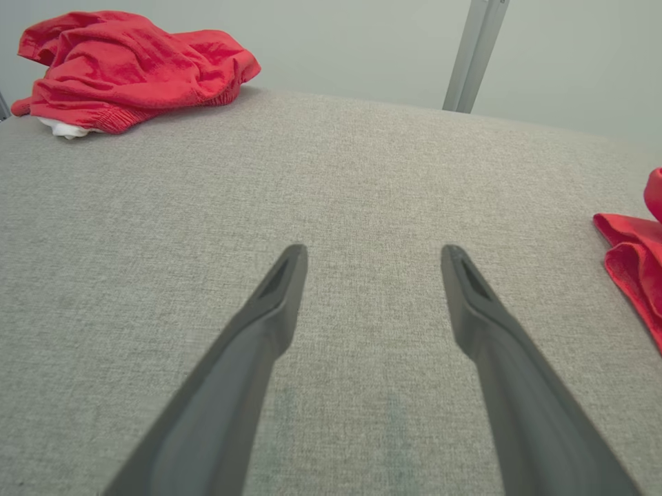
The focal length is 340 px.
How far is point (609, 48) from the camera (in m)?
0.653
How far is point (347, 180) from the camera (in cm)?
25.7
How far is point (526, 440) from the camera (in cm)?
5.6
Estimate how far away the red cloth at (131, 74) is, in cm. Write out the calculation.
True size ≈ 21.5 cm
Edges: (19, 53), (237, 95)
Size in the image = √((237 - 19)² + (95 - 53)²) = 222 px
Depth = focal length · true size / size in the image = 340 · 21.5 / 222 = 32.9 cm
